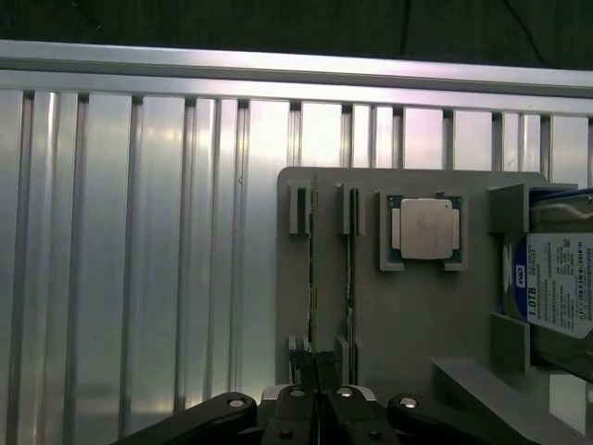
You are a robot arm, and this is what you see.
Looking through the camera, point x=334, y=45 is about 115 cm away.
Straight-line distance, point x=68, y=387 to point x=207, y=40: 112 cm.
Along the camera's viewing axis, point x=129, y=274 is 27 cm out.
The distance from the camera to point x=319, y=158 is 28 cm.
